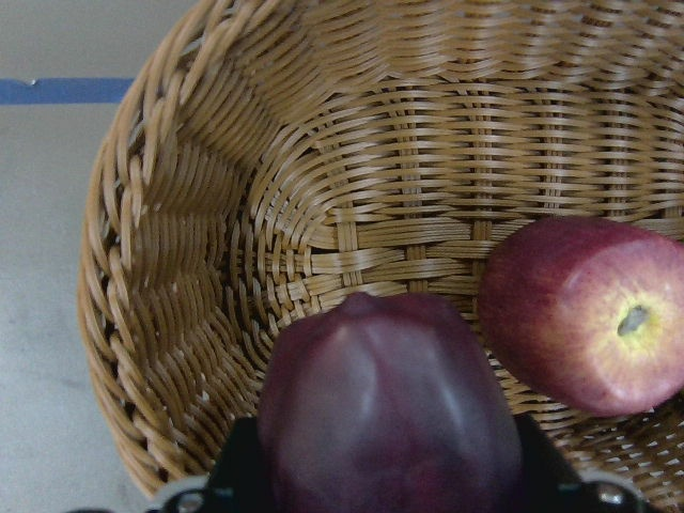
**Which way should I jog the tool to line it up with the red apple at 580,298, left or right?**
Right

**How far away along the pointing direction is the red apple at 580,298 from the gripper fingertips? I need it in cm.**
1.4 cm

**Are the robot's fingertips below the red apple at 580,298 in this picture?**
Yes

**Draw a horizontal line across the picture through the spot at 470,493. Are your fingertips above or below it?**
Above

